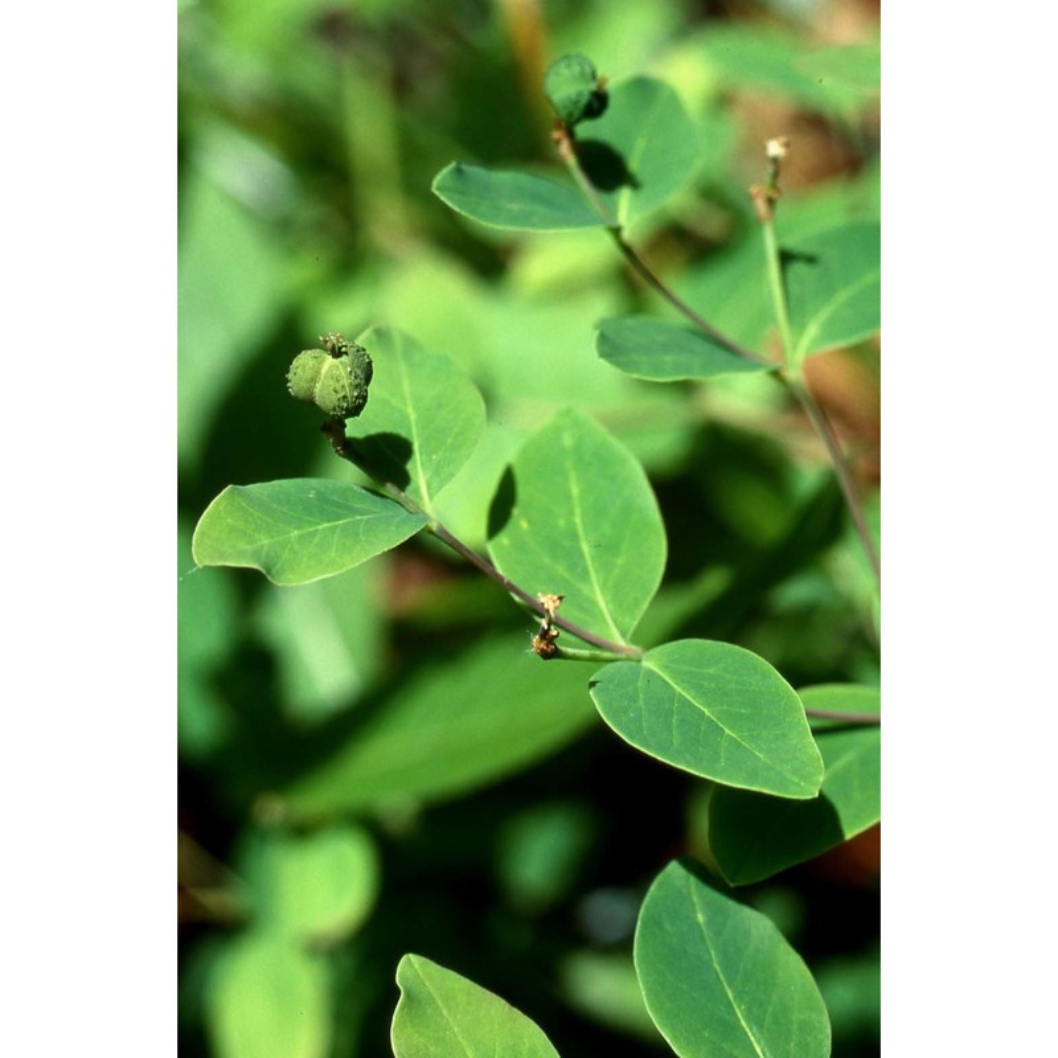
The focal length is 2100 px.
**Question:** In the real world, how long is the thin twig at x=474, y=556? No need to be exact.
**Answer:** 18 mm.

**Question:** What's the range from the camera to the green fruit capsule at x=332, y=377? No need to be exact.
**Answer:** 95 mm.

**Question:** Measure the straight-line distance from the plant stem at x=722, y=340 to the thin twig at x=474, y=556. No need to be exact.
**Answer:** 26 mm.

